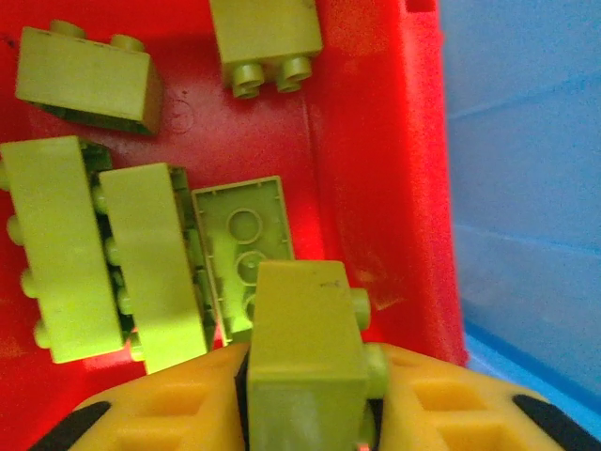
Prompt: Can you tell how far the red bin near <377, 141> is from the camera? Use centimeters. Answer in a sentence.
Response: The distance between the lens and the red bin near <377, 141> is 8.9 cm.

Prompt: Can you tell how far the spot at <308, 34> is from the camera? Use centimeters. Answer in a sentence.
Response: The distance between the lens and the spot at <308, 34> is 11.0 cm.

Prompt: Can you tell how far the spot at <49, 147> is from the camera? Use centimeters. Answer in a sentence.
Response: The distance between the lens and the spot at <49, 147> is 9.6 cm.

Prompt: Can you tell how far the spot at <209, 116> is from the camera? Use centimeters. Answer in a sentence.
Response: The distance between the lens and the spot at <209, 116> is 13.4 cm.

Prompt: Can you tell how far the spot at <183, 269> is from the camera? Use centimeters. Answer in a sentence.
Response: The distance between the lens and the spot at <183, 269> is 10.8 cm.

Prompt: Can you tell how far the spot at <82, 283> is from the camera? Use centimeters. Answer in a sentence.
Response: The distance between the lens and the spot at <82, 283> is 10.3 cm.

Prompt: Hey, which is nearer the camera, the spot at <244, 260> or the spot at <374, 367>? Answer in a sentence.
Response: Of the two, the spot at <244, 260> and the spot at <374, 367>, the one nearest the camera is the spot at <374, 367>.

Prompt: how far is the spot at <374, 367> from the red bin near <377, 141> in real life
Use centimeters. Answer in a sentence.
Response: The red bin near <377, 141> and the spot at <374, 367> are 5.2 cm apart.

